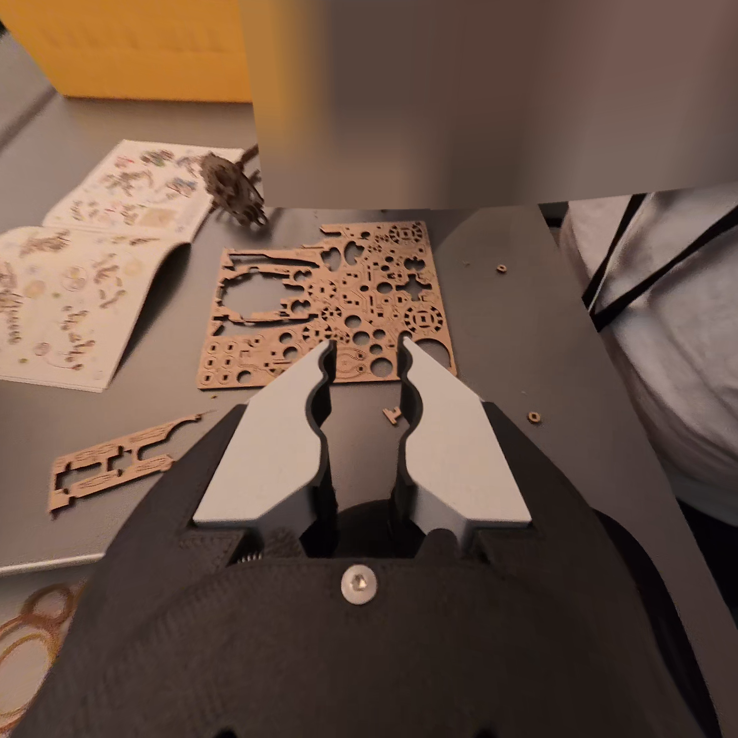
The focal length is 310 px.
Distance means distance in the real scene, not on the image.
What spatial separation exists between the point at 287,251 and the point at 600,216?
271 mm

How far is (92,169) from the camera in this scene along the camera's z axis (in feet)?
1.09

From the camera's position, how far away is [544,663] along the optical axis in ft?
0.14

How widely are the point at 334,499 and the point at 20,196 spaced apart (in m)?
0.43

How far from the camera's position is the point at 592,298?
261mm

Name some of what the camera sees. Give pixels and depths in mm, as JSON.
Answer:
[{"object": "dark grey table", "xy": [519, 359], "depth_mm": 229}, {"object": "partly built wooden assembly", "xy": [235, 191], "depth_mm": 265}, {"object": "open instruction booklet", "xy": [88, 259], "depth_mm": 244}, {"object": "laser-cut plywood parts sheet", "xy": [331, 303], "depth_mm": 246}]

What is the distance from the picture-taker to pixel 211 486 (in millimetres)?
70

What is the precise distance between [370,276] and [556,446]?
186 mm

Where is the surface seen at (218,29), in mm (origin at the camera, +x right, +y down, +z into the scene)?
(-166, -376, 342)

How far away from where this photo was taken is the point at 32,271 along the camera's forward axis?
0.785ft

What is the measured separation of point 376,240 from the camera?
282 mm

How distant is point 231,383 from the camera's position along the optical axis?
21.2cm

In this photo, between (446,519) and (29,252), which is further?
(29,252)

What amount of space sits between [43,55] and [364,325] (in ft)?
1.73

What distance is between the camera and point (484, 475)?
0.237ft

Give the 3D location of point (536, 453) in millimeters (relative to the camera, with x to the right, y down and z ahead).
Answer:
(42, 21, 78)

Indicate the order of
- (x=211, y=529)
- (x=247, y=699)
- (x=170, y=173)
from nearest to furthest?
(x=247, y=699)
(x=211, y=529)
(x=170, y=173)

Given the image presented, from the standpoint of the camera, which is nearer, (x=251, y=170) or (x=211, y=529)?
(x=211, y=529)
